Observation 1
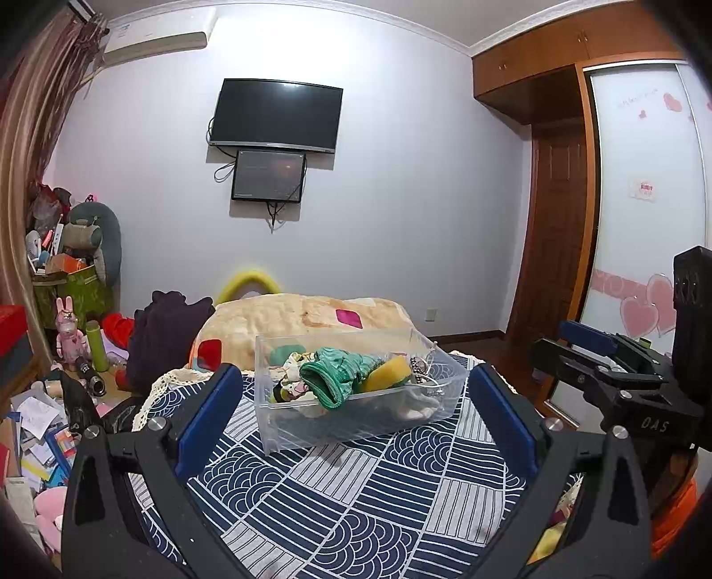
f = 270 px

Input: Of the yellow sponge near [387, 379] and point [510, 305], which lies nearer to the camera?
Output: the yellow sponge near [387, 379]
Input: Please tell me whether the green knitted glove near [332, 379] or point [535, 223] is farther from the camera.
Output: point [535, 223]
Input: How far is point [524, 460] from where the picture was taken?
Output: about 60 mm
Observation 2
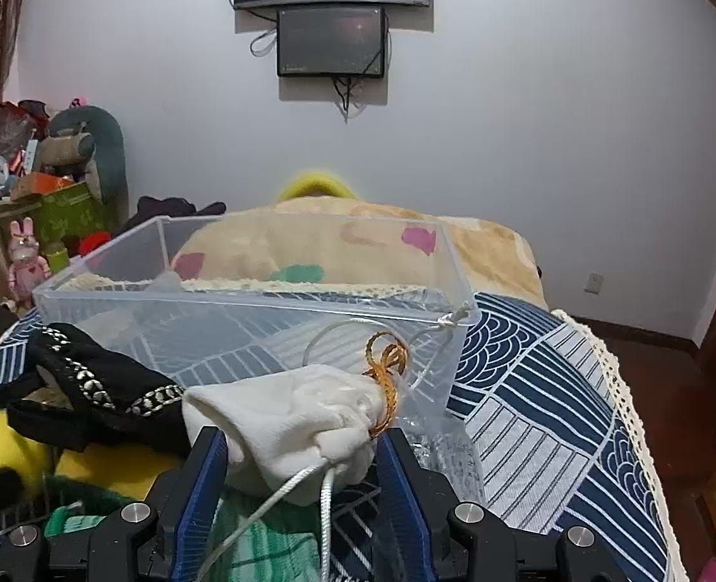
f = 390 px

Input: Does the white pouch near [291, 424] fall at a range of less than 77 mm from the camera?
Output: nope
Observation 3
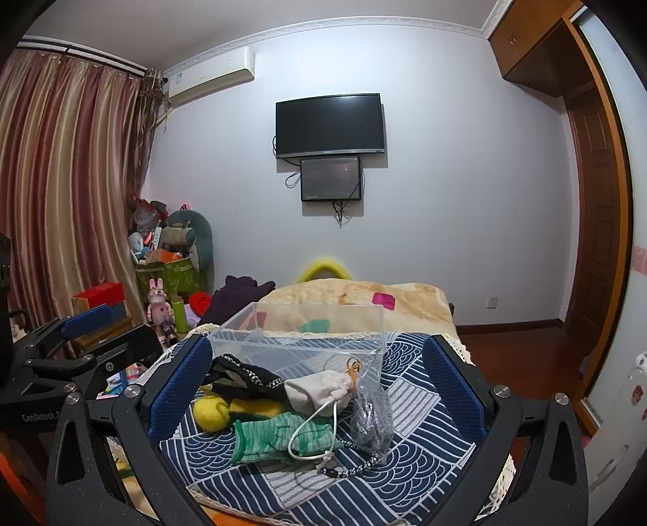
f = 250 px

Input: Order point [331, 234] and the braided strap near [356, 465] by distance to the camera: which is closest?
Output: the braided strap near [356, 465]
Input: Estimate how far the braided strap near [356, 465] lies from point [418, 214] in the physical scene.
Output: about 1570 mm
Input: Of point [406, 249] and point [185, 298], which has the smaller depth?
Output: point [185, 298]
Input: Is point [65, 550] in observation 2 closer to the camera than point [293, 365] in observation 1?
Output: yep
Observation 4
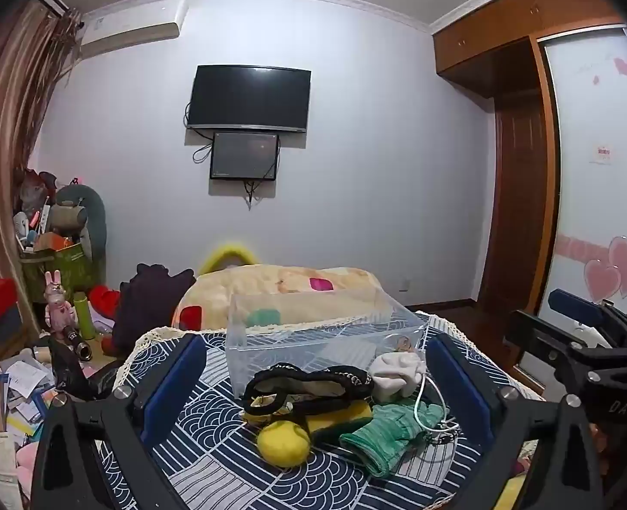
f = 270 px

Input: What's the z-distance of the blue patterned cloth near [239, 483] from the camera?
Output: about 164 mm
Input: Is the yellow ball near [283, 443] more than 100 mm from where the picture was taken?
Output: yep
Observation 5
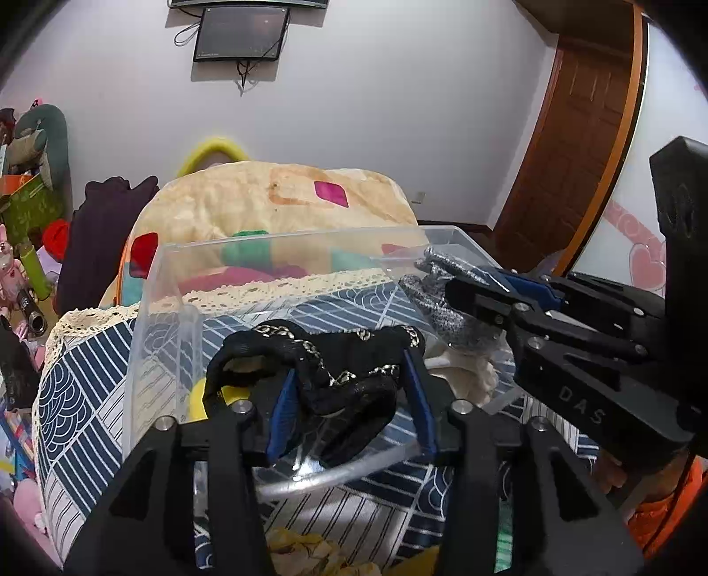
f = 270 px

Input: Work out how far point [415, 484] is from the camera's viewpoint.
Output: about 133 mm
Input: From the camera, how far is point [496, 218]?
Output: about 2096 mm
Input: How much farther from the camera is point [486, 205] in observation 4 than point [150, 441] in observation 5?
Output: 1973 mm
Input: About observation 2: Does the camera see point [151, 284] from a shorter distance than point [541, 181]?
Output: yep
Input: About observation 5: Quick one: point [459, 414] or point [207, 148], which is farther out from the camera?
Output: point [207, 148]
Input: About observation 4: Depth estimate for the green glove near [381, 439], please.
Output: about 185 mm
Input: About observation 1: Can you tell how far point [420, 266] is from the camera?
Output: about 1872 mm
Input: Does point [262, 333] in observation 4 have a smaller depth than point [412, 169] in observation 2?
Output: yep
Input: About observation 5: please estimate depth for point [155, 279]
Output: about 129 mm
